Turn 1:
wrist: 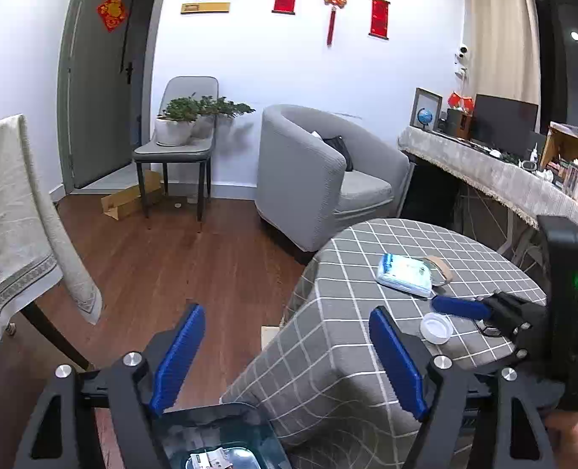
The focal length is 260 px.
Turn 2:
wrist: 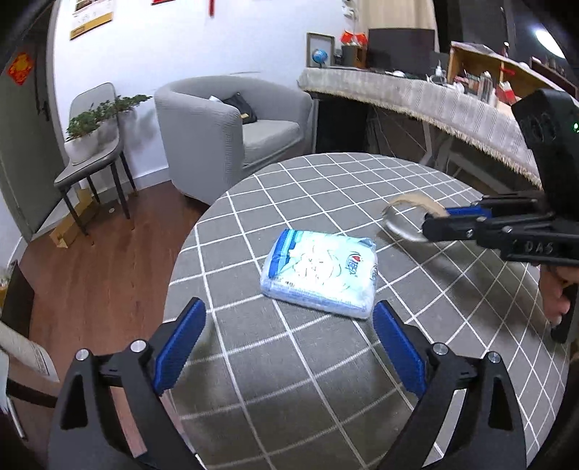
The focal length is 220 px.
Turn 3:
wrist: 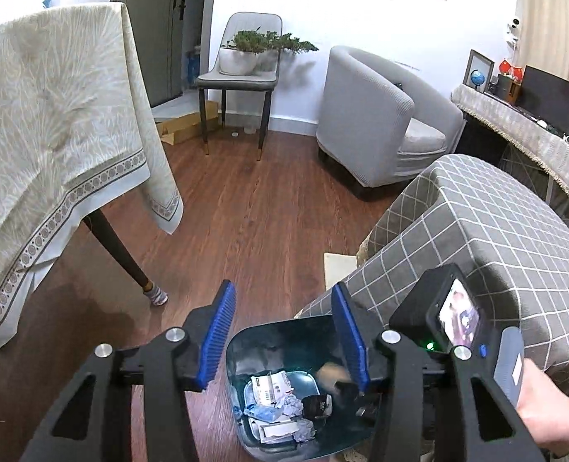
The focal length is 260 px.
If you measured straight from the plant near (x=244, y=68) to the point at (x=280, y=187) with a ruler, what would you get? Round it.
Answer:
~67cm
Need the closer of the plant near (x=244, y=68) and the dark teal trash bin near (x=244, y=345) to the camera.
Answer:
The dark teal trash bin
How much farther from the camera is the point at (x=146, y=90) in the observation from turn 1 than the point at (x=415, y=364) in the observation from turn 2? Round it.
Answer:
125cm
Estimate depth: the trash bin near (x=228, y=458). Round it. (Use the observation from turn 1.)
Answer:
~44cm
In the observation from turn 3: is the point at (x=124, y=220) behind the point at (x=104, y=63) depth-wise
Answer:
Yep
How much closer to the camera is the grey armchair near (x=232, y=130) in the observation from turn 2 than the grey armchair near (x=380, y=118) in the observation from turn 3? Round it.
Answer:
22cm
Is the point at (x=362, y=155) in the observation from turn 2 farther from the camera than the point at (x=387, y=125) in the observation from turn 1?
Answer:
Nope
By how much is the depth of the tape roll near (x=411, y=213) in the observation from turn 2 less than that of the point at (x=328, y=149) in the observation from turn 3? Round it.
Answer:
101cm
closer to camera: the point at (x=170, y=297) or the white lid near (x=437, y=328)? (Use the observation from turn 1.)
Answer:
The white lid near (x=437, y=328)
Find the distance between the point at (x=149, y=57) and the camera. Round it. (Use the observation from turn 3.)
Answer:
~163cm
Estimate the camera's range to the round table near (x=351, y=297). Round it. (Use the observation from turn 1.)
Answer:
~28cm
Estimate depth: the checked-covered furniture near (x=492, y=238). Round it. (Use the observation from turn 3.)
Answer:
~22cm
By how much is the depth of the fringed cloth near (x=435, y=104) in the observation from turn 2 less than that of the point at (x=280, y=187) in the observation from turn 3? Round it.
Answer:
53cm
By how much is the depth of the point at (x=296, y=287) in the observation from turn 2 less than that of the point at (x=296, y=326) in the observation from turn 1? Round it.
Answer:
15cm
